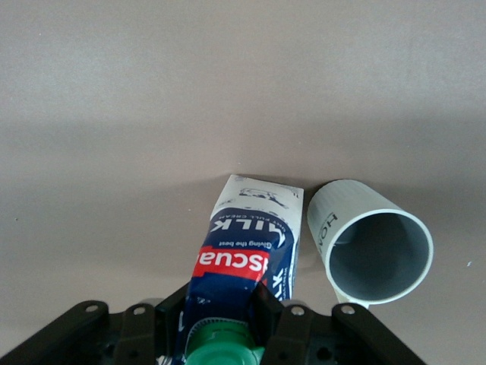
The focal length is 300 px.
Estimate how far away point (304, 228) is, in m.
0.321
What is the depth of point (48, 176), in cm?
31.0
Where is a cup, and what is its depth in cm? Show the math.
Pixel: (375, 247)
Edge pixels: (352, 180), (394, 299)
Span in pixels = sqrt((394 - 352)**2 + (299 - 180)**2) = 126 px
Actual span ~ 11.4 cm
Distance from the camera = focal length * actual span / span in pixels = 300 * 11.4 / 126 = 27.1 cm
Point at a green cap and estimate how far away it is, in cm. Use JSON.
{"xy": [220, 342], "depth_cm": 11.0}
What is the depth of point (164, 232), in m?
0.325
